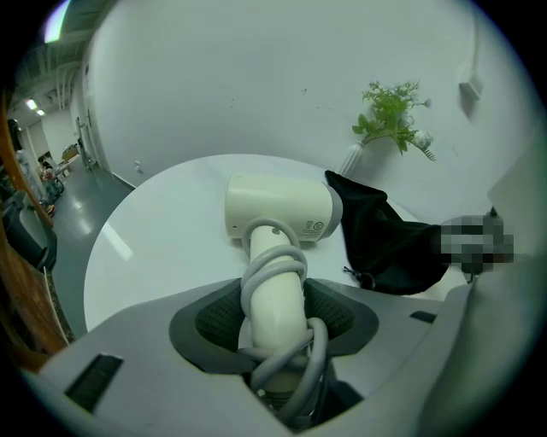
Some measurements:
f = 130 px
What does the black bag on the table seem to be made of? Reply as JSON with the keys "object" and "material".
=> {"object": "black bag", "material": "fabric"}
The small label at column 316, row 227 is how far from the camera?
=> Approximately 0.119 metres
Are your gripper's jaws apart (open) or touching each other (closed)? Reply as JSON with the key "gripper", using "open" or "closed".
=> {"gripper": "open"}
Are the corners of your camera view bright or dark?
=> Dark
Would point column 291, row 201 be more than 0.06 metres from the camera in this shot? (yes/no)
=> Yes
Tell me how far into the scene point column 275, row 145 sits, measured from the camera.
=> Approximately 0.433 metres
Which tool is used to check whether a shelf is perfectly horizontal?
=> A spirit level
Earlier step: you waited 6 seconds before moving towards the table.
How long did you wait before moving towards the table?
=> 6 seconds
